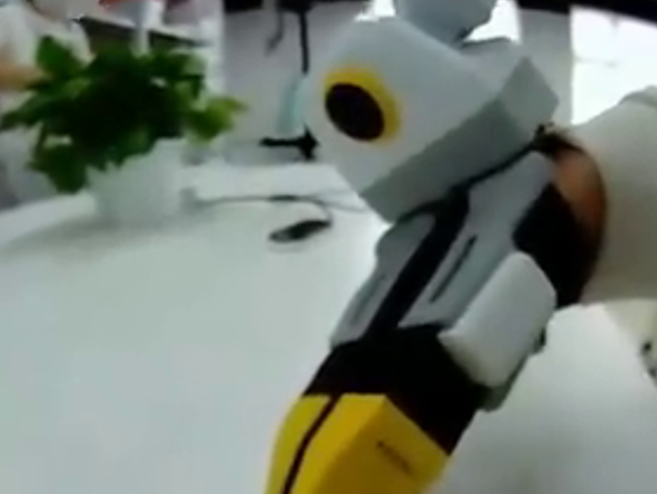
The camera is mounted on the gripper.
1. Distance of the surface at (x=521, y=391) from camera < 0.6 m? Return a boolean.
true
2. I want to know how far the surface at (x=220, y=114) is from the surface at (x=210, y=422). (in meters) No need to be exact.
It comes to 0.57 m.
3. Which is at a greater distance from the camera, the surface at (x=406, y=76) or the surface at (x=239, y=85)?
The surface at (x=239, y=85) lies farther out.
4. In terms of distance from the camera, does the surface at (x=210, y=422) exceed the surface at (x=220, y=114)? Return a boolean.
false
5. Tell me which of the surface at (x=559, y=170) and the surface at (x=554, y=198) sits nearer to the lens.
The surface at (x=554, y=198).
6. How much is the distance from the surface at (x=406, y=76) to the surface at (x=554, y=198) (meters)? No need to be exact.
approx 0.06 m
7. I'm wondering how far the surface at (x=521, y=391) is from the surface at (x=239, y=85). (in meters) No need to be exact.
I'd say 5.25 m.
